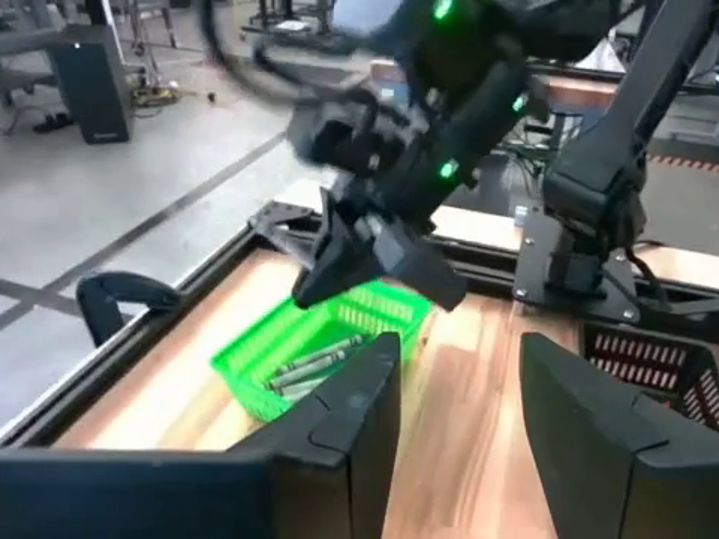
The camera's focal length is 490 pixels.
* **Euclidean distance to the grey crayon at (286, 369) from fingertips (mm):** 330
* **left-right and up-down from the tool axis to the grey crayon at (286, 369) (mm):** left 124 / down 160
